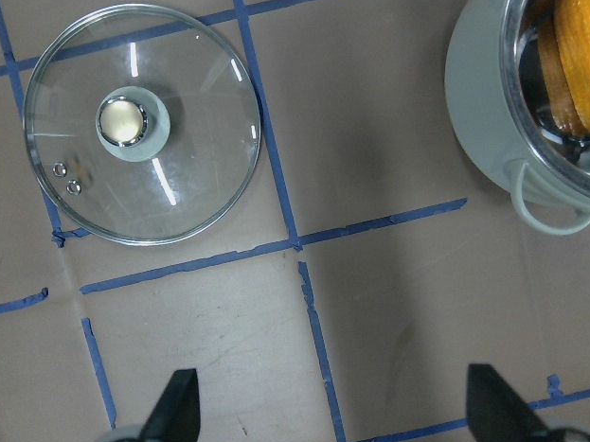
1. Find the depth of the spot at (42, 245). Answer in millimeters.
It's 459 millimeters away.
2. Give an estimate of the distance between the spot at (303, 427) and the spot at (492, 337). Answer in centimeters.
roughly 22.7 centimeters
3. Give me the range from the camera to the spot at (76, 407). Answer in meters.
Looks like 0.480 meters.
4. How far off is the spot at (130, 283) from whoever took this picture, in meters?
Roughly 0.463 meters.
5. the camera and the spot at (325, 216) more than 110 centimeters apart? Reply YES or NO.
NO
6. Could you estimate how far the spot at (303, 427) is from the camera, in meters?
About 0.482 meters.
